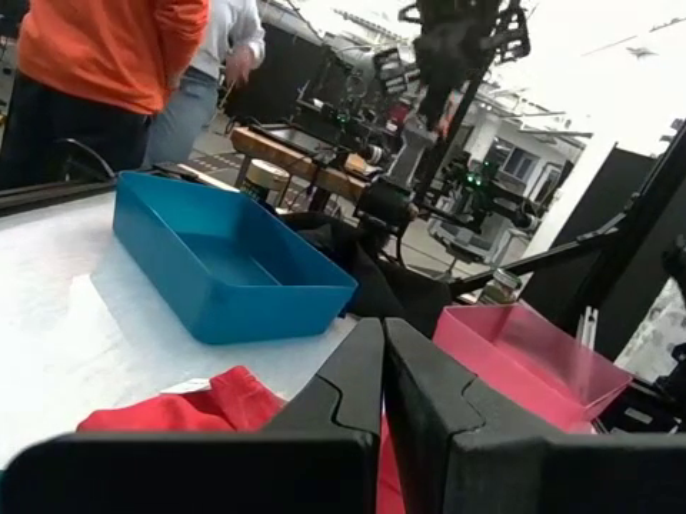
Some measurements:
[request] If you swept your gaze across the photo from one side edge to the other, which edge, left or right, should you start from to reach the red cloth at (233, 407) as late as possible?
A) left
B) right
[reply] B
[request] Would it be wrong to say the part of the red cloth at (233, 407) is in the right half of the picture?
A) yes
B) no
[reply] A
